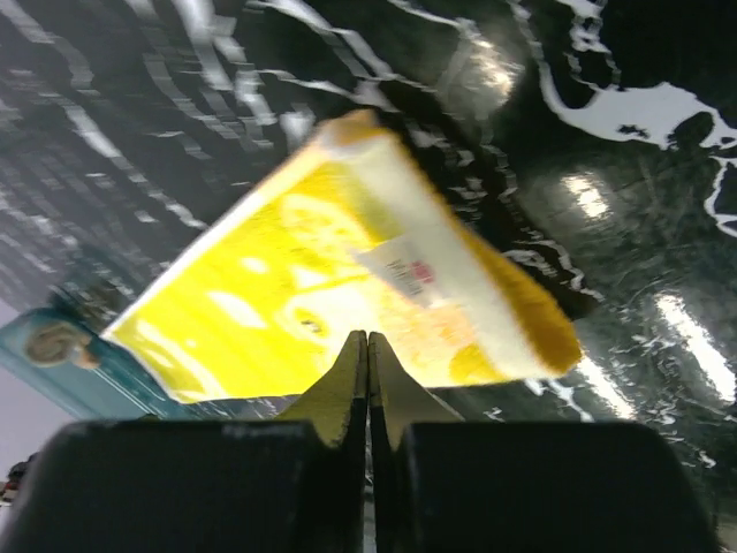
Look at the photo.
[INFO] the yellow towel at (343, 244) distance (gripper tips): 41 mm
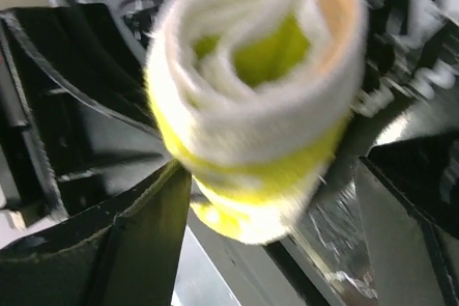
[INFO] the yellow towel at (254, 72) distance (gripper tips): 44 mm
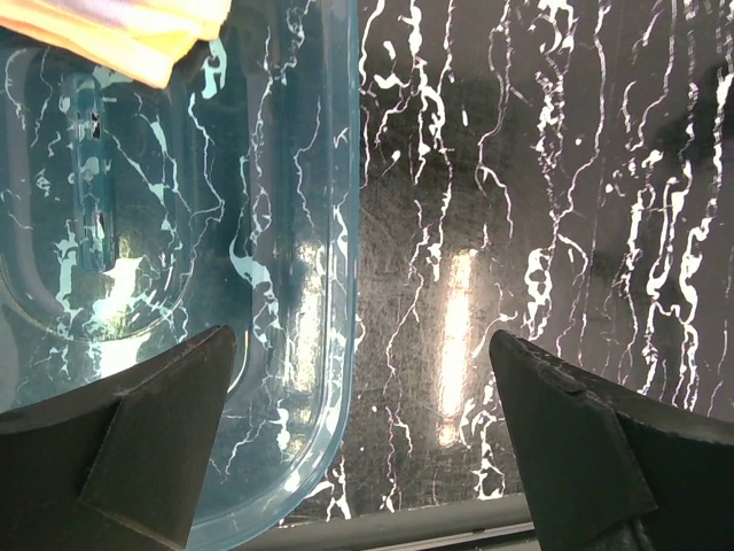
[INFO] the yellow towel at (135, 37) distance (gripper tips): 196 mm
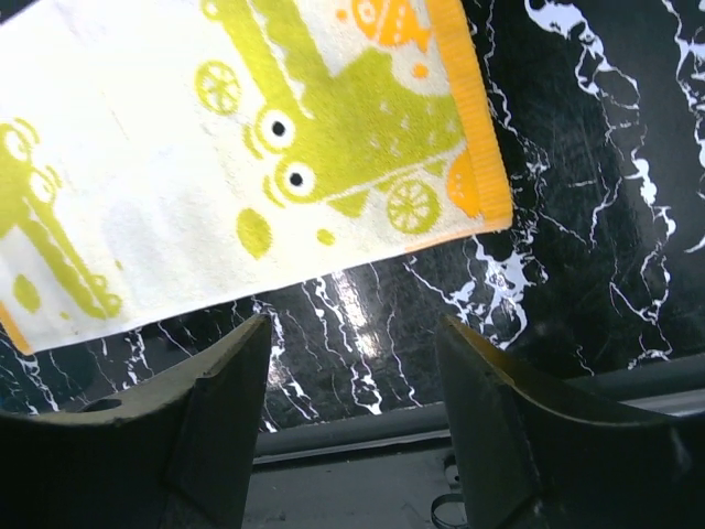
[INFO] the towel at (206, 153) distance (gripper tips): 218 mm
